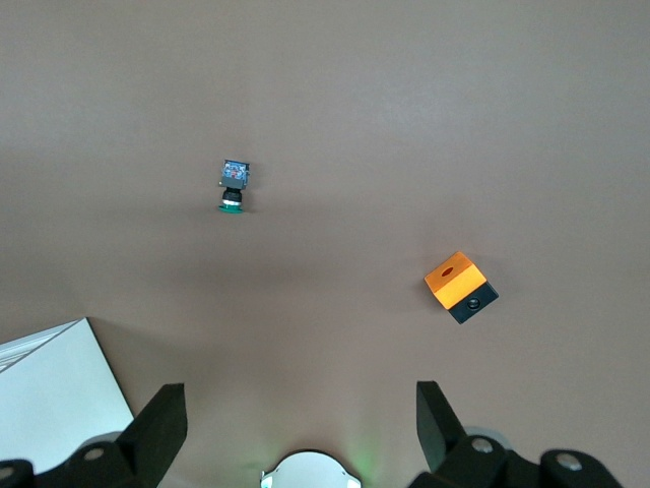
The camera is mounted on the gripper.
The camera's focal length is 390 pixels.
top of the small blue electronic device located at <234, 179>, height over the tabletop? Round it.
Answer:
3 cm
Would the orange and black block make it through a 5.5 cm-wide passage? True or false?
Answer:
false
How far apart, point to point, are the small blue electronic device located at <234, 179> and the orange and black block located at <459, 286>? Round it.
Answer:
36 cm
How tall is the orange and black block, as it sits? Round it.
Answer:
7 cm
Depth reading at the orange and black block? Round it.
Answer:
56 cm
